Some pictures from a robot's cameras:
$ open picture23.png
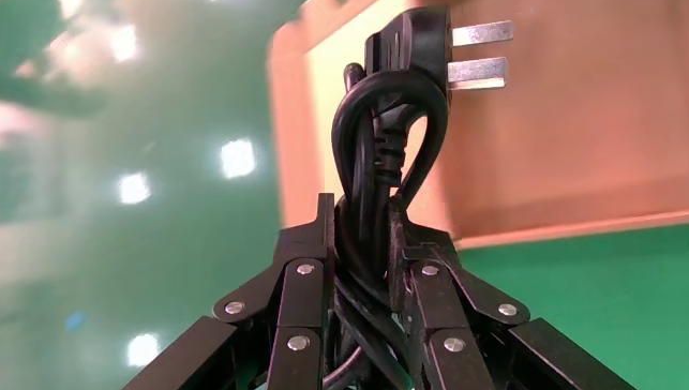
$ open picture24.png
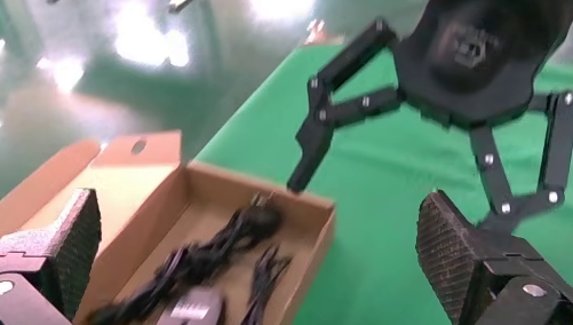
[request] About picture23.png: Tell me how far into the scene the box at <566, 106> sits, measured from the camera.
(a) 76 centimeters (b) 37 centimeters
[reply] b
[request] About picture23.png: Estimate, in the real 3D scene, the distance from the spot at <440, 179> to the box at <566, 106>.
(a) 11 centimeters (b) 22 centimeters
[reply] a
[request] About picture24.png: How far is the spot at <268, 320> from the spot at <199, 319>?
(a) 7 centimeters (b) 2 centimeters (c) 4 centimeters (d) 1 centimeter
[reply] a
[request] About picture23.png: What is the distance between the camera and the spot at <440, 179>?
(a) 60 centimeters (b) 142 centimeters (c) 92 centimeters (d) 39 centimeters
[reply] d
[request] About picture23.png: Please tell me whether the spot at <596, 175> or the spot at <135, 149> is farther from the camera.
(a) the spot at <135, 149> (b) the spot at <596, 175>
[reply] a
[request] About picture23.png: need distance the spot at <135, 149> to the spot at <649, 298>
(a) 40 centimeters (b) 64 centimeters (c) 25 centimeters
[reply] b
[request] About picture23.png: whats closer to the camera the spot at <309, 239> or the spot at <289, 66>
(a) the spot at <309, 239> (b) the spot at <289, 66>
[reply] a
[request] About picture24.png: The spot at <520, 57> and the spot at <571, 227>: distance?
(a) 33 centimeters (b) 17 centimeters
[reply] a
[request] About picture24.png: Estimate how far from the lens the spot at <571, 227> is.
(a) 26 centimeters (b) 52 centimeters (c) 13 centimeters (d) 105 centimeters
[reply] b
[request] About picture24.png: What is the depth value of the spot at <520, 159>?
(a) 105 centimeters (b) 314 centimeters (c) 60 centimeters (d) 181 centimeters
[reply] c
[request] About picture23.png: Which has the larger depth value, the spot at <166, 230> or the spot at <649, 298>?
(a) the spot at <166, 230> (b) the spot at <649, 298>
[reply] a
